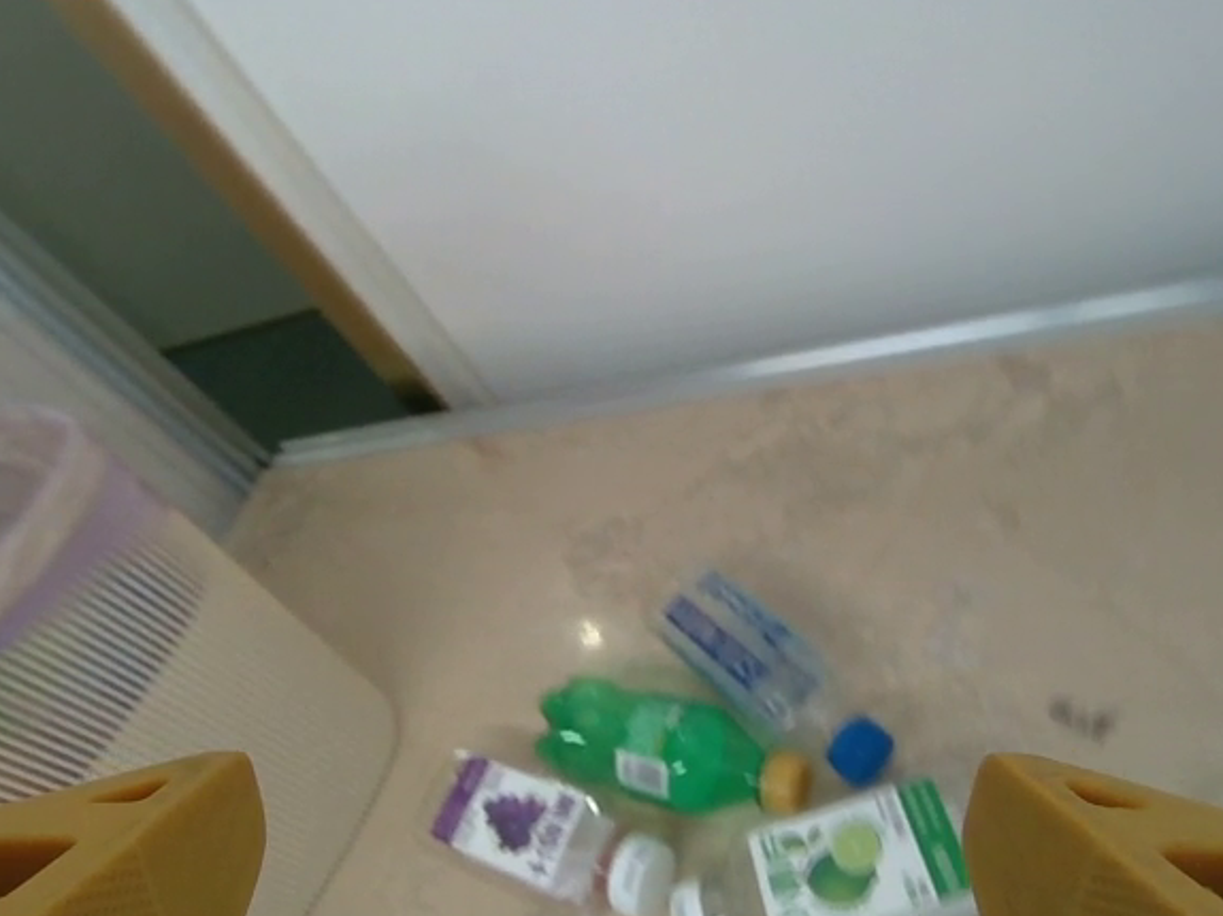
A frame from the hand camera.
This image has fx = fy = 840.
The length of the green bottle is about 15.3 cm.
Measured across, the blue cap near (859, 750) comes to 2.9 cm.
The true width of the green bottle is 5.6 cm.
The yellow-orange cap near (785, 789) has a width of 2.6 cm.
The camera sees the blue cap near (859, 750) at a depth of 41.2 cm.
